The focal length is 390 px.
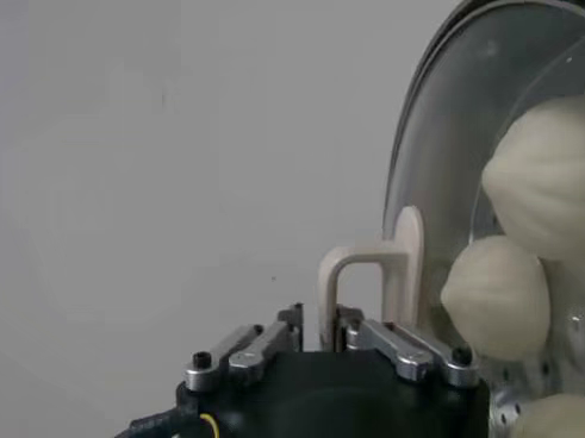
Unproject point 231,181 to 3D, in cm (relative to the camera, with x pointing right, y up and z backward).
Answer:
(-7.5, 4.6, -48.7)

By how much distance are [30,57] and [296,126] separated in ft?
1.121

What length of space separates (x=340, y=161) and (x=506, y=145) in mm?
304

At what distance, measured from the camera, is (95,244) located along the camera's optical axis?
0.508 metres

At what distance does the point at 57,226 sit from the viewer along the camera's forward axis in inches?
20.07

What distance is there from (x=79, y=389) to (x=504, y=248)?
552mm

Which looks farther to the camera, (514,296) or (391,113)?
(391,113)

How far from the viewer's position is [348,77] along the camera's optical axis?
469mm

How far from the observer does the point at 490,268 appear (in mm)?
233

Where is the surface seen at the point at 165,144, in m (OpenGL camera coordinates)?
(-0.157, 0.092, -0.487)

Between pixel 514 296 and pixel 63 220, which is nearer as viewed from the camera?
pixel 514 296

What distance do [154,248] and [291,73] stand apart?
276mm

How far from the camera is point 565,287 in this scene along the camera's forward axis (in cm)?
20.8

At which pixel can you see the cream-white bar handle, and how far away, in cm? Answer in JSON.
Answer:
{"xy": [372, 276], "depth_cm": 49.9}

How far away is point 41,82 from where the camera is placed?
0.491 metres

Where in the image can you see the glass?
(450, 143)

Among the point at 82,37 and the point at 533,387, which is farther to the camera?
the point at 82,37

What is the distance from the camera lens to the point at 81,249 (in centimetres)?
51.1

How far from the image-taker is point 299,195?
0.487 meters
